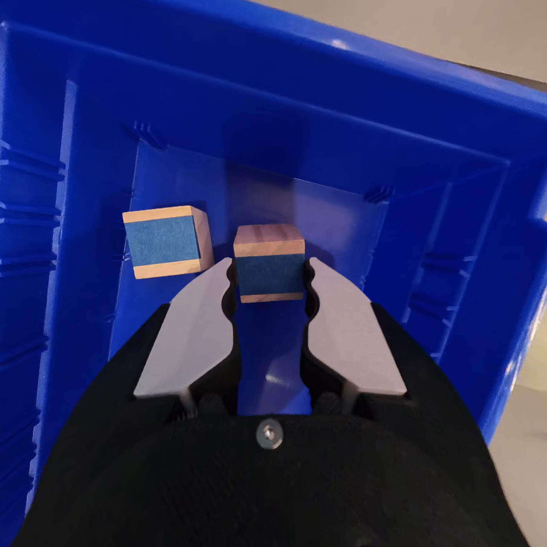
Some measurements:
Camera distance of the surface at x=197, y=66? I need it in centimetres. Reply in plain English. In this image, the depth of the surface at x=197, y=66 is roughly 8.3cm.
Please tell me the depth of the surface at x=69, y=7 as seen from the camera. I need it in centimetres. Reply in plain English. The camera sees the surface at x=69, y=7 at a depth of 7.1cm.
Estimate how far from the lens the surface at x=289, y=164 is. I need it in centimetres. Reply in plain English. From the lens, the surface at x=289, y=164 is about 14.5cm away.
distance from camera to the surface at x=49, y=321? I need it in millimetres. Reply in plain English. From the viewpoint of this photo, the surface at x=49, y=321 is 126mm away.
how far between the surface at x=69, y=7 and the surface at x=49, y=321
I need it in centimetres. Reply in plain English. From the surface at x=69, y=7 to the surface at x=49, y=321 it is 13.5cm.
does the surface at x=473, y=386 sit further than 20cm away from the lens No
